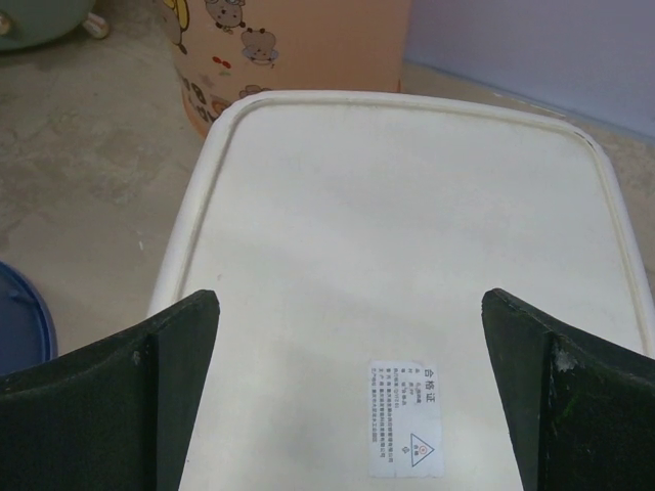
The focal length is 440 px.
Euclidean point column 341, row 403–the paper label seen at column 405, row 417:
3 cm
farther of point column 98, row 329 and the paper label seen at column 405, row 417:
point column 98, row 329
point column 409, row 439 depth from viewpoint:
18 cm
depth reading for point column 229, row 322:
20 cm
measured distance point column 387, row 452 to point column 98, row 329:
31 cm
point column 341, row 403 z distance from camera:
19 cm
direct distance point column 229, row 322–point column 2, row 203:
37 cm
measured depth of point column 384, row 231:
22 cm
